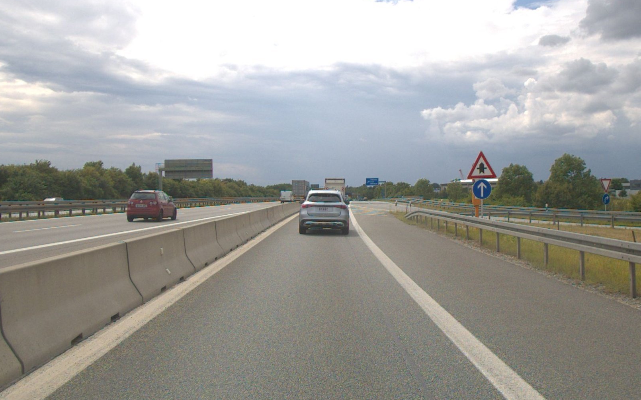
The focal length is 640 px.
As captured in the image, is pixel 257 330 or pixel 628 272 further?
pixel 628 272

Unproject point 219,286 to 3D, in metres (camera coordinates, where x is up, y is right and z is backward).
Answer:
(-1.33, -1.63, -10.45)

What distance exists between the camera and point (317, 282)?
10996 millimetres

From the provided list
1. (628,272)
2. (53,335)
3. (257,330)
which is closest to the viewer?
(53,335)

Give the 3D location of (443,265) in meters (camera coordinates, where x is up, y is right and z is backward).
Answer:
(-1.34, 2.63, -13.70)

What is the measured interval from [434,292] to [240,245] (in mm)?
9311

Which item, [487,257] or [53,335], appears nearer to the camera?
[53,335]

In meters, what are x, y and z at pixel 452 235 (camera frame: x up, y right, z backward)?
(-1.26, 4.94, -24.02)

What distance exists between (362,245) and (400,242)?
1.48 metres

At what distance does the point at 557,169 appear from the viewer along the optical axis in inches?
2175

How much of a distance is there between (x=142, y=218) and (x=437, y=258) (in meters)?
20.3

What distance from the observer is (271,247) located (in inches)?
708

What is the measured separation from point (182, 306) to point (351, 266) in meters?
5.48

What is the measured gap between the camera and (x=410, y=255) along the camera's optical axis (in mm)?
15811

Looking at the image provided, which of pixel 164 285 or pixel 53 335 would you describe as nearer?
pixel 53 335

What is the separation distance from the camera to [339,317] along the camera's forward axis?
25.9 feet

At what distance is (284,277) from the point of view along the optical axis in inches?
457

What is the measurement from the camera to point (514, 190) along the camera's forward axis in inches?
2564

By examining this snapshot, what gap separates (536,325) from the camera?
7.53 metres

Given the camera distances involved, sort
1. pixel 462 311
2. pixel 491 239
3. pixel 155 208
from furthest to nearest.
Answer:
pixel 155 208
pixel 491 239
pixel 462 311

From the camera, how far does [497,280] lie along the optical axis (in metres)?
11.4

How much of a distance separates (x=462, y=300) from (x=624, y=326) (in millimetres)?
2379

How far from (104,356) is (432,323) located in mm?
3701
